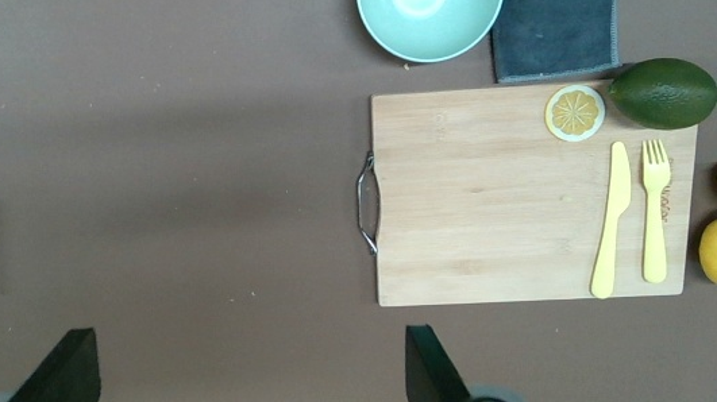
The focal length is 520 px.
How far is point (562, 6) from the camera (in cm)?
51.8
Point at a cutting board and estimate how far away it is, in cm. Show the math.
Location: (493, 207)
Edge pixels: (380, 198), (690, 185)
Apparent span = √((690 − 380)² + (198 − 185)²) = 310 px
Physical span ≈ 32.5 cm
Depth = focal length × physical span / apparent span = 520 × 32.5 / 310 = 54.5 cm
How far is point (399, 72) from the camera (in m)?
0.54
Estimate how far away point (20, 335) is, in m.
0.62
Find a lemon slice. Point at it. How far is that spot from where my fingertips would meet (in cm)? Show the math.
Where the fingertips would meet: at (253, 335), depth ≈ 16.4 cm
Lemon slice: at (574, 108), depth ≈ 52.8 cm
Forward = object depth − fingertip depth = 52.8 − 16.4 = 36.4 cm
Right of the fingertips ≈ 30.2 cm
Down from the fingertips ≈ -9.7 cm
Straight-line distance = √(forward² + right² + down²) = √(36.4² + 30.2² + (-9.7)²) = 48.3 cm
